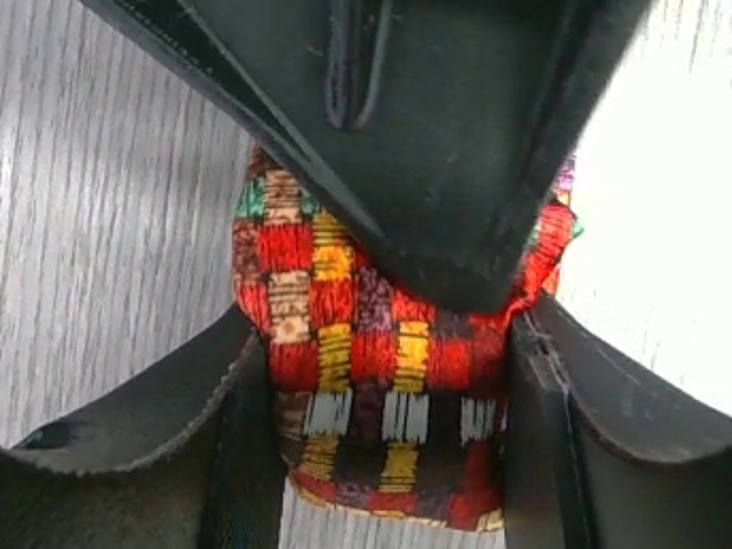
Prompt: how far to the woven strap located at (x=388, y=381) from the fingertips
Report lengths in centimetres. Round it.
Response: 4 centimetres

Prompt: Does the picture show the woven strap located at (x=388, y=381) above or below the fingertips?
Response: below

